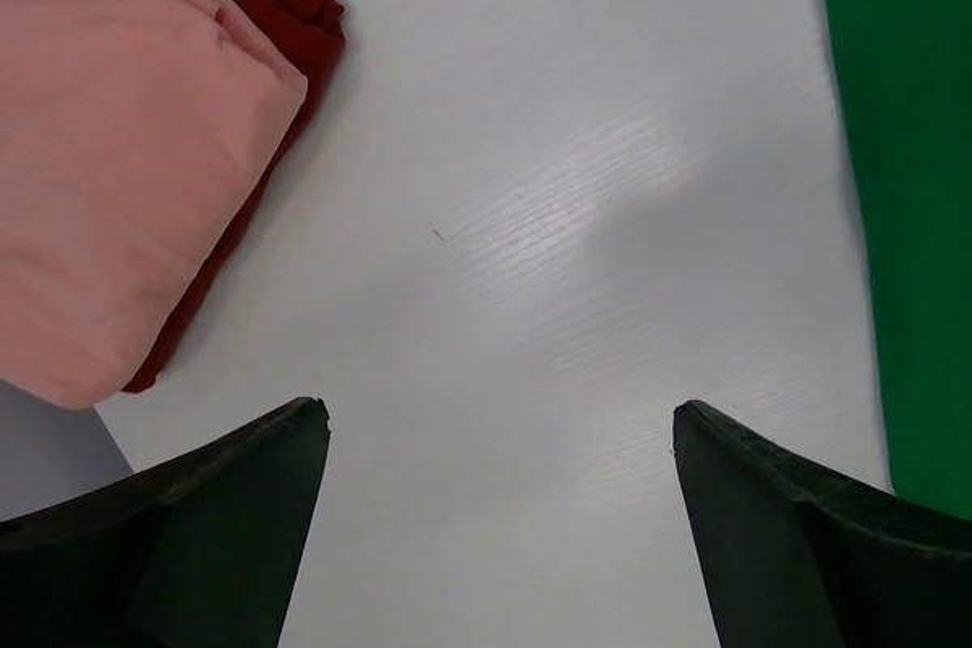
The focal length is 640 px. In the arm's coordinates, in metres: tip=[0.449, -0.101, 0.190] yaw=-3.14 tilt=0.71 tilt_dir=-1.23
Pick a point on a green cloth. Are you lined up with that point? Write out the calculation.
Green cloth: at (930, 13)
Where the gripper would land if it went straight down: (606, 290)
Error right in the picture ≈ 0.125 m
Error up in the picture ≈ 0.116 m
Picture right, in the arm's axes = (cos(yaw), sin(yaw)) = (cos(-3.14), sin(-3.14)) = (-1.000, -0.002)
Picture up, in the arm's axes = (-sin(yaw), cos(yaw)) = (0.002, -1.000)
Move = error right * picture right + error up * picture up = 0.125 * (-1.000, -0.002) + 0.116 * (0.002, -1.000) = (-0.125, -0.116) m
Goal = tip + move = (0.449, -0.101) + (-0.125, -0.116) = (0.324, -0.217) m
Length of the move = sqrt((-0.125)^2 + (-0.116)^2) = 0.171 m
Lined up (within 0.02 m)? 0.171 >= 0.02, so no
